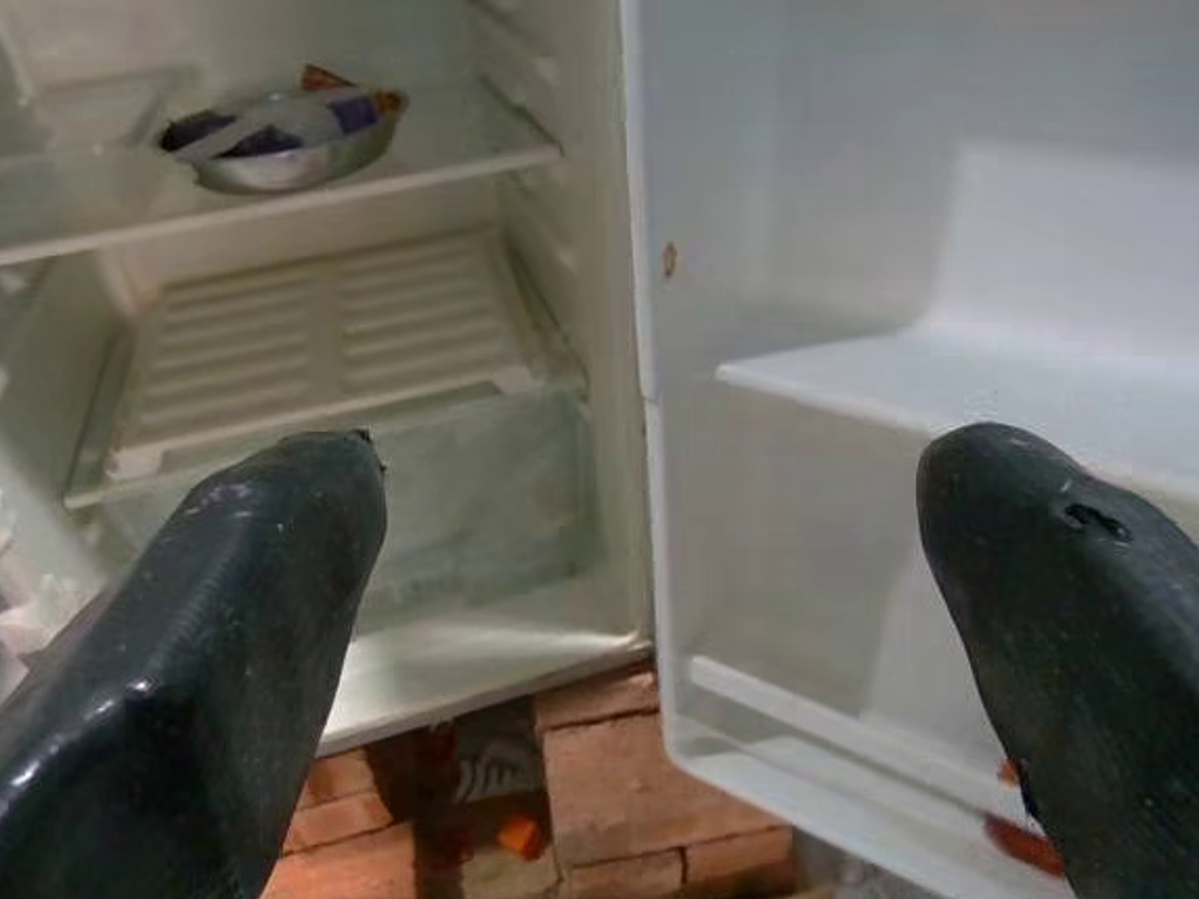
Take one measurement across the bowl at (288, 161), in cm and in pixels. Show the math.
Real size ~ 12.4 cm
Opposite edges: (211, 187), (394, 126)
Apparent size = sqrt((394 - 211)**2 + (187 - 126)**2) = 193 px
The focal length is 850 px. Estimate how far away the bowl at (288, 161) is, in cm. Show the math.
Distance from the camera = focal length * real size / apparent size = 850 * 12.4 / 193 = 54.6 cm
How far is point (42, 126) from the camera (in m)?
0.642
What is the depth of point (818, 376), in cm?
40.1
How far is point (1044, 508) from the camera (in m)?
0.076
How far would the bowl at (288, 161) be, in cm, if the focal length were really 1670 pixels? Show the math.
Distance from the camera = focal length * real size / apparent size = 1670 * 12.4 / 193 = 107.3 cm
